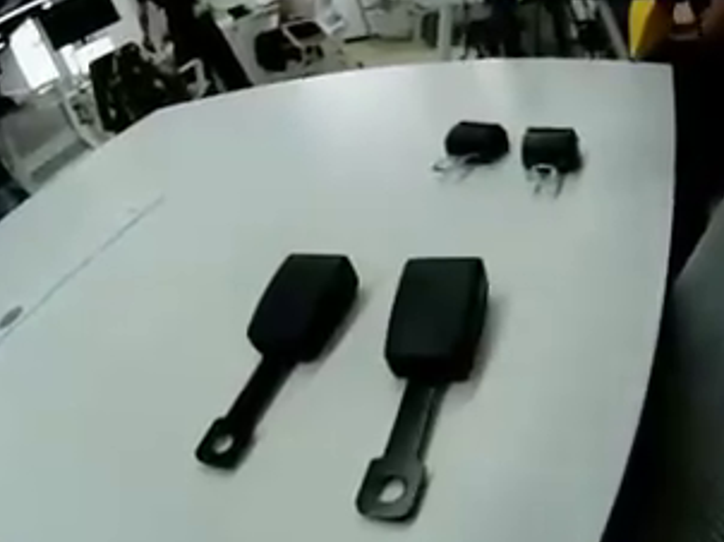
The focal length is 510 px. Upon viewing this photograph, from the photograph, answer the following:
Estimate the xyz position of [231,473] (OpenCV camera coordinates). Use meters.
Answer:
(-0.068, 0.109, 0.251)

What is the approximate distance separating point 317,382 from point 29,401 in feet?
0.859

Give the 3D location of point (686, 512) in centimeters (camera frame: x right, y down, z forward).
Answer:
(14.8, 10.0, 17.3)

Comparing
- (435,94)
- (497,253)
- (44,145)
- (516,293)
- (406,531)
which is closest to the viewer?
(406,531)

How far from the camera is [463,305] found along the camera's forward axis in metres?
0.269

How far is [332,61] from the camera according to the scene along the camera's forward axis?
3961 millimetres

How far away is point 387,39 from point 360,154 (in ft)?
14.297

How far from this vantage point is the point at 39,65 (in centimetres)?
404.5

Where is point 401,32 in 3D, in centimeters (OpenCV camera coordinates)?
(41.9, -219.1, 431.8)

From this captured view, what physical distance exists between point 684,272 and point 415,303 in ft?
0.589

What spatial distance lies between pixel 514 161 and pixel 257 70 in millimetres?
4013

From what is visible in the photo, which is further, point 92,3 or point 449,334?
point 92,3

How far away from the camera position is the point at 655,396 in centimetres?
22.8

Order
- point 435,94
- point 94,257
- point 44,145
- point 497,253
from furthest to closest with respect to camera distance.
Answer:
point 44,145 > point 435,94 > point 94,257 > point 497,253

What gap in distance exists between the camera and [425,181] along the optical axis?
1.497ft

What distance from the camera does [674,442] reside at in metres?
0.208

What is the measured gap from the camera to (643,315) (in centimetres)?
26.2

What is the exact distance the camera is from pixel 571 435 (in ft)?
0.715

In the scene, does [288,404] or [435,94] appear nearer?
[288,404]

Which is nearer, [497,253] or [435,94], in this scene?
[497,253]

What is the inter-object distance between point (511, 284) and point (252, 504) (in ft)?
0.664

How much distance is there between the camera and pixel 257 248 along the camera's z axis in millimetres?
441

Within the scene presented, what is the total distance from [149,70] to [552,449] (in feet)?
10.352
